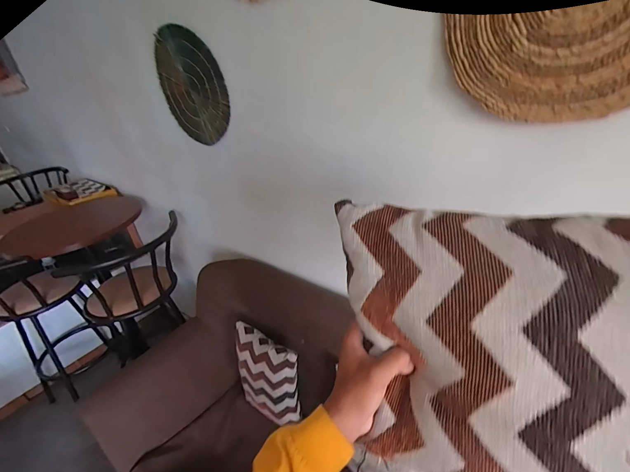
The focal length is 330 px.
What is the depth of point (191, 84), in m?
1.05
